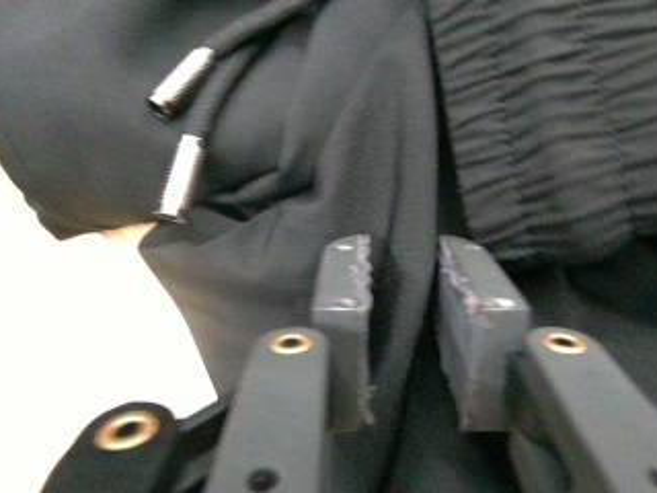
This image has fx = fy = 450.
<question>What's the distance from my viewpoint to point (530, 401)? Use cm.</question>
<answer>6.4</answer>
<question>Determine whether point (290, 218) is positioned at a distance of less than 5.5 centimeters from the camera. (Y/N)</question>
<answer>N</answer>
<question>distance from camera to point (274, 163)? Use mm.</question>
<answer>125</answer>
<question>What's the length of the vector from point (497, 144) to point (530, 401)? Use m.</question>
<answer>0.073</answer>
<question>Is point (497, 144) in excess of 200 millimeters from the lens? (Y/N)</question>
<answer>N</answer>
